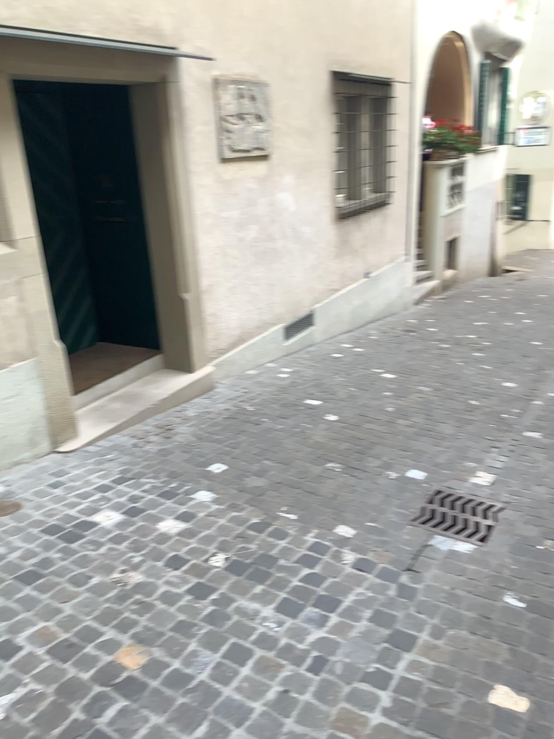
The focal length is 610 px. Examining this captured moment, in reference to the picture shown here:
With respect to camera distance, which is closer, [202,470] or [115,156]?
[202,470]

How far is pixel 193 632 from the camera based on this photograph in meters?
2.21

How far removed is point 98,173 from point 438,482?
329cm

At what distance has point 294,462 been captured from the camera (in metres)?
3.73

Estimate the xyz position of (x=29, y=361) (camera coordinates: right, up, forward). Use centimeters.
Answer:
(-144, 0, 358)

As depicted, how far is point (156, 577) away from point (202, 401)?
89.0 inches

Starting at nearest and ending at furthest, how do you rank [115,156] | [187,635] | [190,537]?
1. [187,635]
2. [190,537]
3. [115,156]

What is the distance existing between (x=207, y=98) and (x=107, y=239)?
1388 millimetres

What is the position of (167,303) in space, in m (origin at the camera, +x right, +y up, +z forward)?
(-0.85, 0.46, 4.79)

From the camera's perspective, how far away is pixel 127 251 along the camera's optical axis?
4.73 m

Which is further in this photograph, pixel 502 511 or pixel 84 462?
pixel 84 462

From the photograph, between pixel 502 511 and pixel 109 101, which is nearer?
pixel 502 511

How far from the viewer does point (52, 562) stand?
8.55 ft

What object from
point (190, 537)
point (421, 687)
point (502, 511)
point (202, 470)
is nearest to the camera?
point (421, 687)

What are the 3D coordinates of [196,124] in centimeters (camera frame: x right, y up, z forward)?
(-62, 184, 475)

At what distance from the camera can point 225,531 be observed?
2916 mm

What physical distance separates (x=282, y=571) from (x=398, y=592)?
48 centimetres

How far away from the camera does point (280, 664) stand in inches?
82.0

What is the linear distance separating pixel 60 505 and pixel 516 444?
285cm

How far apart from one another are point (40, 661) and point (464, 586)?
1647 millimetres

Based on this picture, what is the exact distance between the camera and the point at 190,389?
4934 millimetres

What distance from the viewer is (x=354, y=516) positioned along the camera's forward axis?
123 inches

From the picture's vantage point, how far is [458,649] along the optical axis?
2168 millimetres
